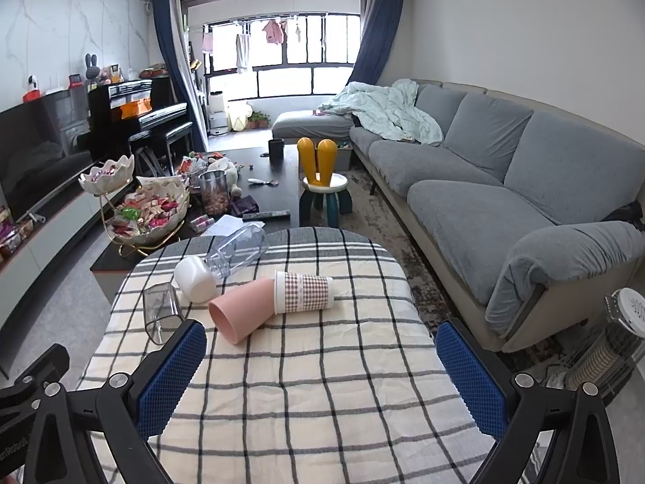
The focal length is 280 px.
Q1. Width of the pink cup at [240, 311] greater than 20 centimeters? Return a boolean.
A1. False

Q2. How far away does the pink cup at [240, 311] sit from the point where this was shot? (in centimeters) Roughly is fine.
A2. 37 centimeters.

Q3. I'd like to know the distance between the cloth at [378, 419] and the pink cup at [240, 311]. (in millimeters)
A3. 234 millimeters.

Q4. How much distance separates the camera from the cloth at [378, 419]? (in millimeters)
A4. 286 millimeters.

